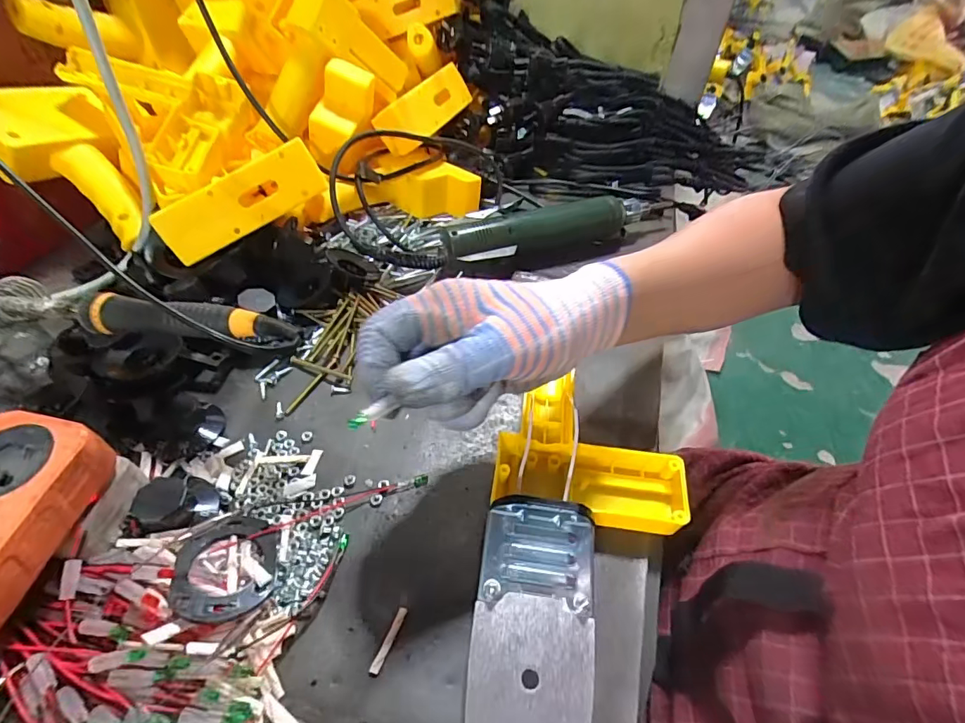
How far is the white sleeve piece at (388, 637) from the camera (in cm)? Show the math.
Edges: (405, 606), (370, 676)
Actual size ≈ 4.1 cm
Size in pixels = √((405 - 370)² + (676 - 606)²) = 78 px
Focal length ≈ 480 px
Distance = focal length · actual size / size in pixels = 480 · 4.1 / 78 = 25.2 cm
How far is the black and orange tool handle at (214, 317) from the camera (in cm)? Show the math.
Edges: (79, 318), (290, 325)
Actual size ≈ 12.5 cm
Size in pixels = √((290 - 79)² + (325 - 318)²) = 211 px
Distance = focal length · actual size / size in pixels = 480 · 12.5 / 211 = 28.4 cm
